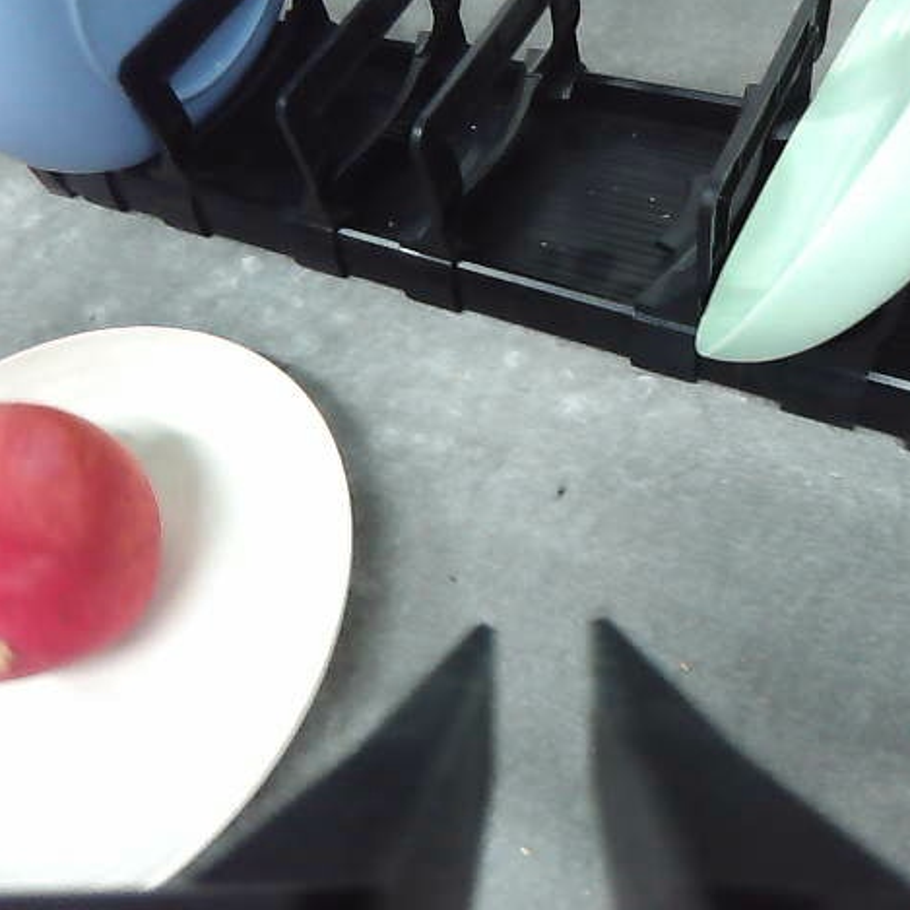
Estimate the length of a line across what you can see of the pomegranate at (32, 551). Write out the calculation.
Actual size ~ 7.1 cm
Endpoints: (32, 406), (32, 672)
Size in pixels = 672 - 406 = 266 px
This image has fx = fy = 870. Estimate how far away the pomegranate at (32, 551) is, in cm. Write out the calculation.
Depth = focal length * actual size / size in pixels = 870 * 7.1 / 266 = 23.2 cm
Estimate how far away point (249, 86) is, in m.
0.374
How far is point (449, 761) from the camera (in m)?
0.086
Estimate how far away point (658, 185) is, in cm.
32.5
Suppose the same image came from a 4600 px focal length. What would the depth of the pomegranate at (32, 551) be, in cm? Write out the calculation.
Depth = focal length * actual size / size in pixels = 4600 * 7.1 / 266 = 122.8 cm
